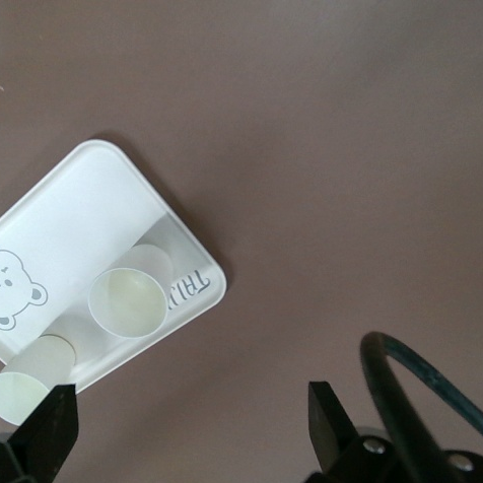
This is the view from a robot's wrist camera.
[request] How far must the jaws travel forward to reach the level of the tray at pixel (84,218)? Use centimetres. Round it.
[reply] 26
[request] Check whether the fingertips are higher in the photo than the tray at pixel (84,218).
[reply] no
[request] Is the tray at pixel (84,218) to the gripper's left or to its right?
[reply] left
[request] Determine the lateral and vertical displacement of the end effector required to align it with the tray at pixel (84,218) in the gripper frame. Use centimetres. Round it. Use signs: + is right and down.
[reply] (-13, -6)
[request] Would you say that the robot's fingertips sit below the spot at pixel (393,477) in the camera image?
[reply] no
